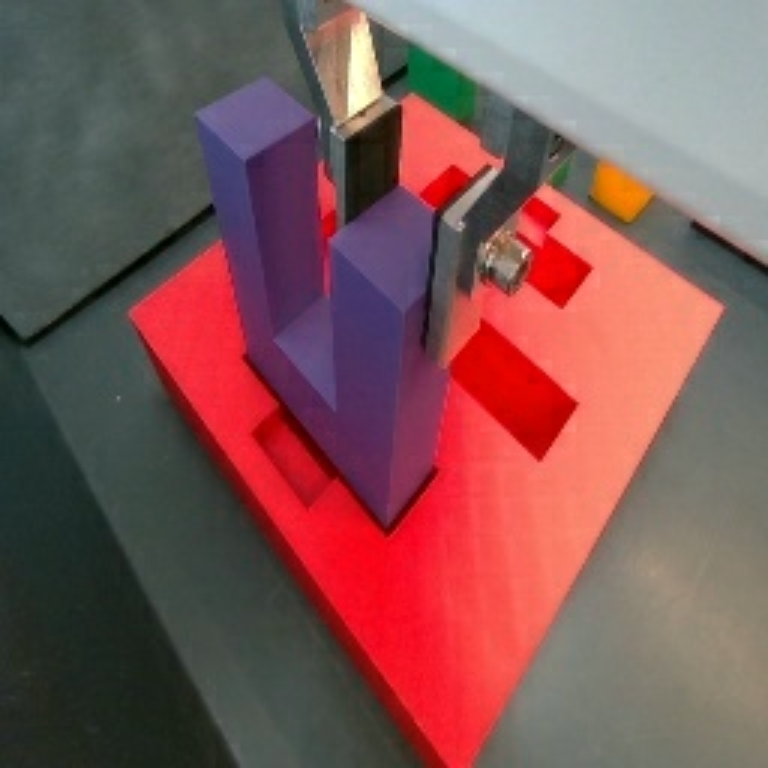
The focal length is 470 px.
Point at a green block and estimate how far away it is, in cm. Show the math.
Pixel: (430, 79)
Edges: (408, 62), (471, 106)
Size in the image = sqrt((471 - 408)^2 + (106 - 62)^2) = 77 px
True size ≈ 6.7 cm
Distance from the camera = focal length * true size / size in the image = 470 * 6.7 / 77 = 40.9 cm
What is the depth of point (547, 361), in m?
0.236
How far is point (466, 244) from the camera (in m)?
0.115
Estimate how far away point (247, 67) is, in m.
0.376
